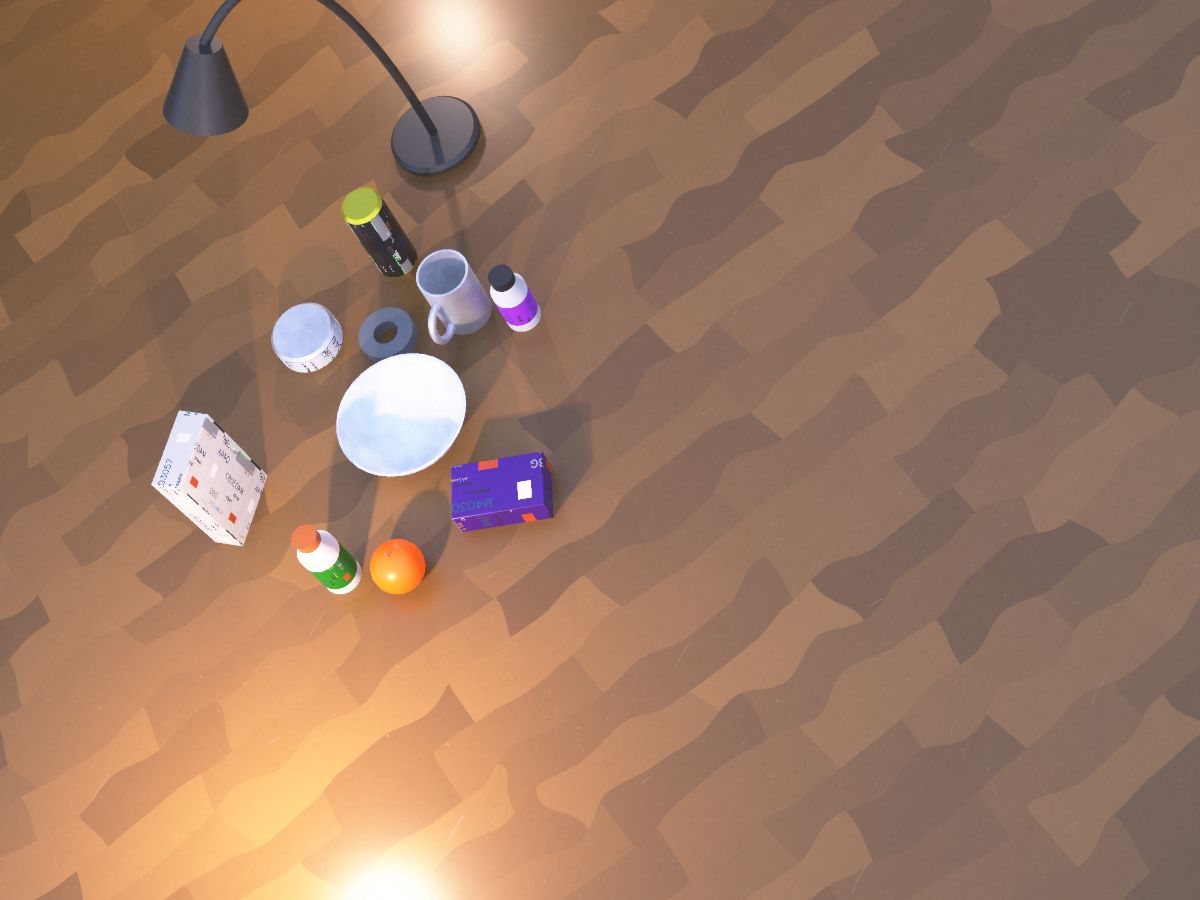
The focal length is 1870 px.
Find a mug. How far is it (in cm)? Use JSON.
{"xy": [452, 295], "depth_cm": 221.5}
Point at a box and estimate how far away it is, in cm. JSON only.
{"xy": [501, 491], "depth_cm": 213.9}
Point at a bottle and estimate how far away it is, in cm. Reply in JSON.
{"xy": [326, 559], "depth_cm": 210.6}
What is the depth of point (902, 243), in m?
2.191
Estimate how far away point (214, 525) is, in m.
2.192
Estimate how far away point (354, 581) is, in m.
2.171
